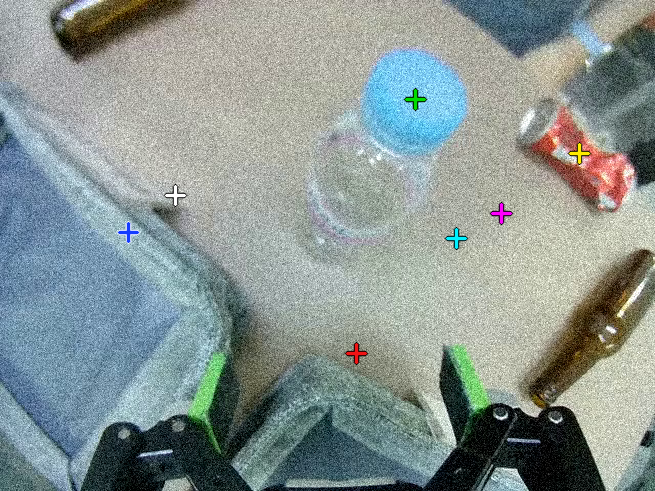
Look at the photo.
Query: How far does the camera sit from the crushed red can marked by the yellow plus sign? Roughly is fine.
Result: About 267 millimeters
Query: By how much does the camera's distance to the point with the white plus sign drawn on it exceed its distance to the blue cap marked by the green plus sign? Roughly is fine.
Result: About 153 millimeters
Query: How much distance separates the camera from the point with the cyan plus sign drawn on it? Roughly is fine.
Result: About 279 millimeters
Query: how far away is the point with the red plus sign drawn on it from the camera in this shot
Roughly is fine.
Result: About 254 millimeters
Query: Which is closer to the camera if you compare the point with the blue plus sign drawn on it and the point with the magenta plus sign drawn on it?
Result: The point with the blue plus sign drawn on it
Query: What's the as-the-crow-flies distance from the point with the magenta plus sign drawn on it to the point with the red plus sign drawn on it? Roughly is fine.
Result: About 167 millimeters
